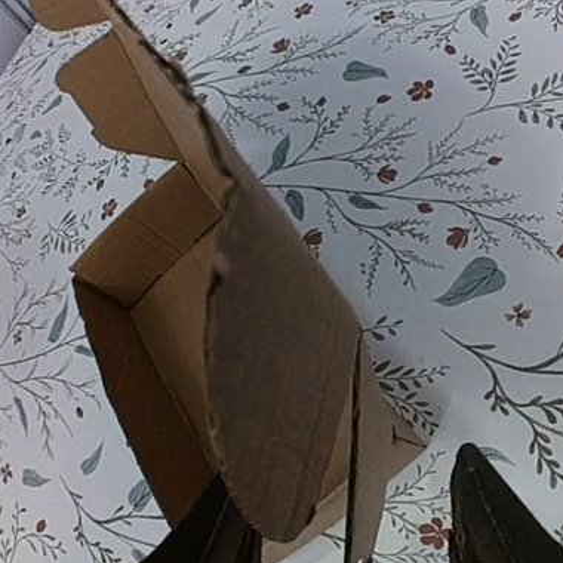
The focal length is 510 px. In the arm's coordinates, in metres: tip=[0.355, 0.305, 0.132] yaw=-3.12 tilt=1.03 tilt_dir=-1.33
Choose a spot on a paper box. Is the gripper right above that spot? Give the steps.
Paper box: pixel (187, 323)
Where the gripper would land: (450, 475)
Offset right in the image: about -0.137 m
Offset up in the image: about 0.085 m
Image right, in the arm's axes = (cos(yaw), sin(yaw)) = (cos(-3.12), sin(-3.12)) = (-1.000, -0.022)
Image up, in the arm's axes = (-sin(yaw), cos(yaw)) = (0.022, -1.000)
Move = offset right * image right + offset up * image up = -0.137 * (-1.000, -0.022) + 0.085 * (0.022, -1.000) = (0.139, -0.082) m
Goal = tip + move = (0.355, 0.305) + (0.139, -0.082) = (0.494, 0.223) m
Length of the move = sqrt(0.139^2 + (-0.082)^2) = 0.161 m
Lined up (within 0.02 m)? 0.161 >= 0.02, so no
